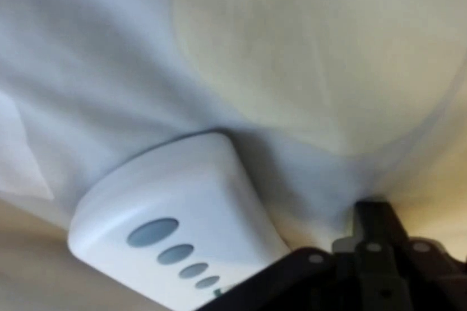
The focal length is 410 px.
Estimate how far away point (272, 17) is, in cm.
10.2
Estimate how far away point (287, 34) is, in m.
0.106
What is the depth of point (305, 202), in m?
0.156
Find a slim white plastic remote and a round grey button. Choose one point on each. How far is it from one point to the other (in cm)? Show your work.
Slim white plastic remote: at (172, 231), depth ~ 12.8 cm
Round grey button: at (149, 233), depth ~ 12.7 cm
Difference across the image ~ 0.7 cm
Depth difference = 12.8 - 12.7 = 0.1 cm
Straight-line distance = sqrt(difference across the image**2 + depth difference**2) = sqrt(0.7**2 + 0.1**2) = 0.7 cm
